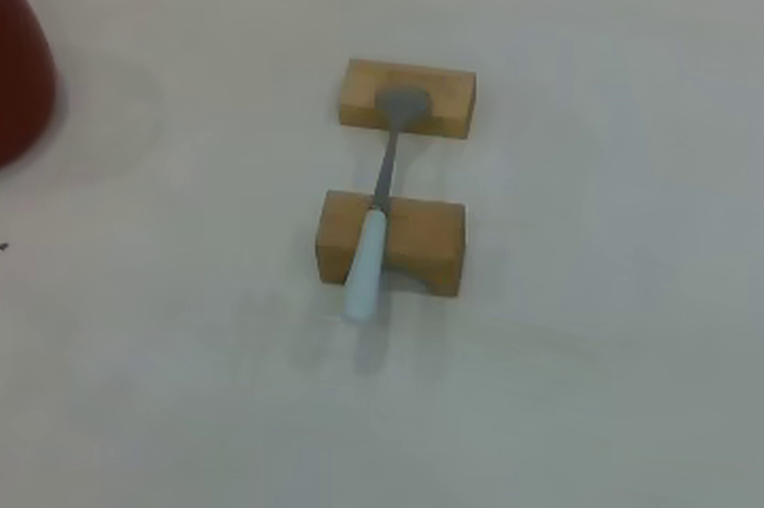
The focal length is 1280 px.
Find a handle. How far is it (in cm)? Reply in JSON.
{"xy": [365, 276], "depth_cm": 51.1}
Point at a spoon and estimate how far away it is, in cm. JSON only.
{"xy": [403, 106], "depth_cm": 59.7}
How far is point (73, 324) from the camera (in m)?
0.553
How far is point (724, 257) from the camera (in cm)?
57.3
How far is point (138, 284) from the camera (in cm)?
56.4
